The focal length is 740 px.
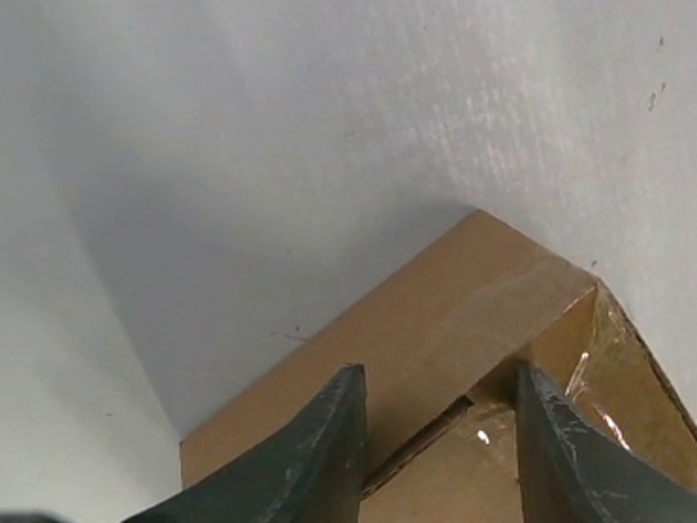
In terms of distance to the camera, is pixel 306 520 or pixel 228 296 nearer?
pixel 306 520

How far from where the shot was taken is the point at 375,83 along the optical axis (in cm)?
18.1

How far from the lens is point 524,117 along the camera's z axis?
19.2 cm

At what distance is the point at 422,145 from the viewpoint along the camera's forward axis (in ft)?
0.616

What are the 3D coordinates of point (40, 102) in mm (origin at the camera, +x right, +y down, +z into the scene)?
(-65, -34, 167)

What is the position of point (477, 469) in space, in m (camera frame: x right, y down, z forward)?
(0.027, 0.043, 0.149)

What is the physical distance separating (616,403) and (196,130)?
11.2 cm

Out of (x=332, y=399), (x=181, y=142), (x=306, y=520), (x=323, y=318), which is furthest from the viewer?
(x=323, y=318)

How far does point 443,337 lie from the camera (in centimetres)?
16.1

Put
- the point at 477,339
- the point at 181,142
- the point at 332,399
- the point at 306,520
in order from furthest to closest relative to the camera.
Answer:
the point at 181,142 → the point at 477,339 → the point at 332,399 → the point at 306,520

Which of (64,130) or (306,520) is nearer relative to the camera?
(306,520)

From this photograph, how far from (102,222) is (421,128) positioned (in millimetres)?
79

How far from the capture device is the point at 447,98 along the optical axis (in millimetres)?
186

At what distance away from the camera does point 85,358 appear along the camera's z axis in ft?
0.608

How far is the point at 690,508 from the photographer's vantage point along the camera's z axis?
7.3cm

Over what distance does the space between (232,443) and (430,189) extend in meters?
0.081

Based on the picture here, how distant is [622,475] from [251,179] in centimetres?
12.0

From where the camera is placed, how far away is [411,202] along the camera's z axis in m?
0.192

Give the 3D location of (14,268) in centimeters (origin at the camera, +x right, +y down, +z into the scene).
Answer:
(-7.4, 0.2, 17.6)

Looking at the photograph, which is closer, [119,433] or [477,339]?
[477,339]

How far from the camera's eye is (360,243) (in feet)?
0.630

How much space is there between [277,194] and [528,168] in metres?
0.067

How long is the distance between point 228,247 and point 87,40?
5.4 centimetres
